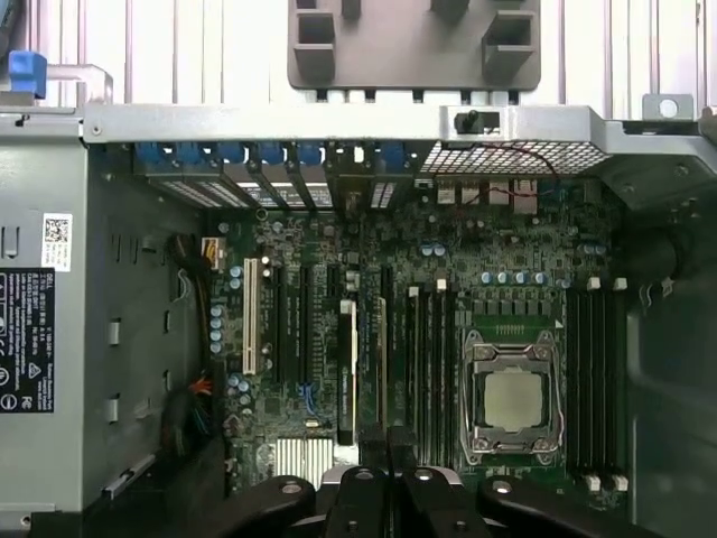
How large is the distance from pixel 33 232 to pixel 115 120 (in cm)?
6.2

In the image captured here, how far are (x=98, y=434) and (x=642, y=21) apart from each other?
0.489 meters

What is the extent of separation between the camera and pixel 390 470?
12.9 cm

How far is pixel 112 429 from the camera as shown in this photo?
219 mm

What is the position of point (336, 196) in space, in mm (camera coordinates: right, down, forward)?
(-13, -52, 290)

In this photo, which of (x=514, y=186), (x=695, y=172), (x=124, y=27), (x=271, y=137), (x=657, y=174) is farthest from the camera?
(x=124, y=27)

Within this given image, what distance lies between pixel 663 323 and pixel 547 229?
0.337 feet

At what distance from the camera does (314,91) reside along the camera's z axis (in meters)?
0.365

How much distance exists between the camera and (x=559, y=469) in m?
0.338

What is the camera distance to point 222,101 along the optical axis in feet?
1.195

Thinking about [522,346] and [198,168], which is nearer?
[198,168]

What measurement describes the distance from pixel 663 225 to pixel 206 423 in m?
0.343

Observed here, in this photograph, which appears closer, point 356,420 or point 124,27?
point 356,420

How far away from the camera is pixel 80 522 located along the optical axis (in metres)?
0.191

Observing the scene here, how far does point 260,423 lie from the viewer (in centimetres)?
33.9

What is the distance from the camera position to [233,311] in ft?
1.112

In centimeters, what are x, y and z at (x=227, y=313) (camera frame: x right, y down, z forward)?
(-9.8, 2.9, 33.9)
